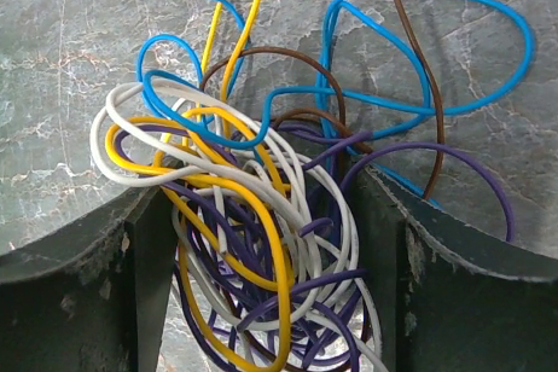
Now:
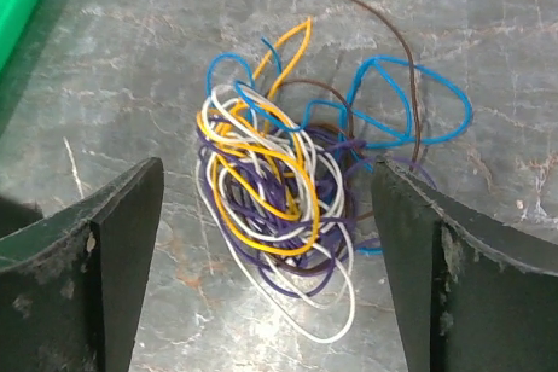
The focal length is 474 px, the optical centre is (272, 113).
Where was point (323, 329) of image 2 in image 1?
out of view
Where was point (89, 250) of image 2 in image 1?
on the gripper
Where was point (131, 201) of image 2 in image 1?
on the gripper
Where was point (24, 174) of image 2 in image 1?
out of view
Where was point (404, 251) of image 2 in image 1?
on the gripper
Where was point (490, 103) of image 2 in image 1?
out of view
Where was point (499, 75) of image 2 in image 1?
out of view
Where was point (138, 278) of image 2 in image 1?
on the gripper
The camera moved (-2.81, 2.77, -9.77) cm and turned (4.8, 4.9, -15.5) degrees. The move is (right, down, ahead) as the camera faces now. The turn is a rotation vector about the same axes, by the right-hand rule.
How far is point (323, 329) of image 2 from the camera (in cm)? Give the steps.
Same point in image 1: out of view, so can't triangulate
Depth by eye ≈ 22.8 cm
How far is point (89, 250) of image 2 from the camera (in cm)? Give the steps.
Same point in image 1: it moves with the camera, so can't triangulate
Depth by eye ≈ 8.8 cm
